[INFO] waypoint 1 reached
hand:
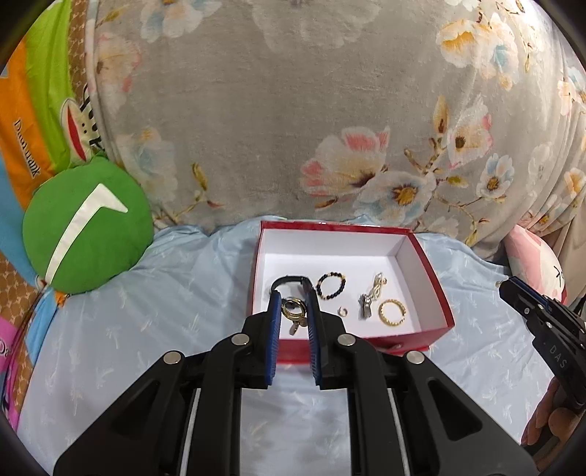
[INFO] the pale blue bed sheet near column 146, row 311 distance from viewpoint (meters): 0.346
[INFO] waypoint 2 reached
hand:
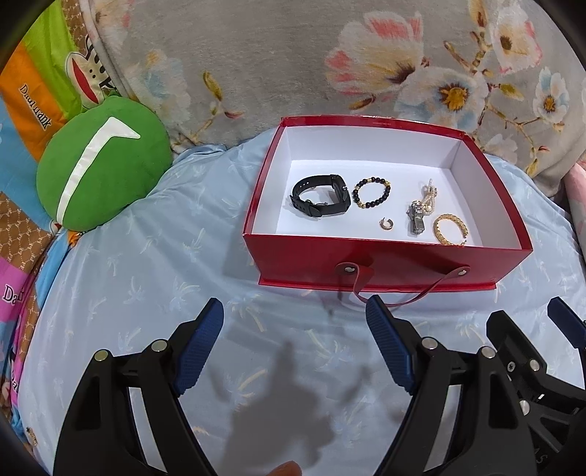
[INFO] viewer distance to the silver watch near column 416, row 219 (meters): 0.281
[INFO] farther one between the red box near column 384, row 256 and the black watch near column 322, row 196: black watch
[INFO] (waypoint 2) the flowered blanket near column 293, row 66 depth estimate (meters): 0.313
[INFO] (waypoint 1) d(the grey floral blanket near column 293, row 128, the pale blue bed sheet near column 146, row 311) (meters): 0.441
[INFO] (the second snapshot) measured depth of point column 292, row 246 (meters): 0.194
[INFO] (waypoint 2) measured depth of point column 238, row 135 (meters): 0.454
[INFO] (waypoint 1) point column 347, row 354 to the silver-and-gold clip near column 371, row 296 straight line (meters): 0.386
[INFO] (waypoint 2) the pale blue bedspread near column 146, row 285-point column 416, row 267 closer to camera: point column 416, row 267
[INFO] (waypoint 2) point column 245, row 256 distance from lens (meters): 0.286
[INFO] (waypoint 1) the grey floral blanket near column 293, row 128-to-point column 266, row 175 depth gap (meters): 0.076
